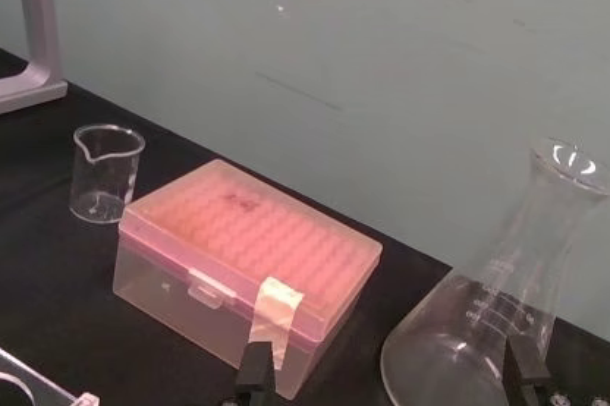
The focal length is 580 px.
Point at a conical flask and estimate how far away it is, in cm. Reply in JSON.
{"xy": [445, 352], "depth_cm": 29.0}
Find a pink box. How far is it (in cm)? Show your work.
Pixel: (217, 232)
Opposite edges: (135, 202), (340, 325)
Apparent size = √((340 − 135)² + (325 − 202)²) = 239 px
Real size ≈ 11.8 cm
Depth = focal length × real size ÷ apparent size = 580 × 11.8 ÷ 239 = 28.6 cm
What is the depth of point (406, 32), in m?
0.650
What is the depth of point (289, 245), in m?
0.305
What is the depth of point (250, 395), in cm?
15.4
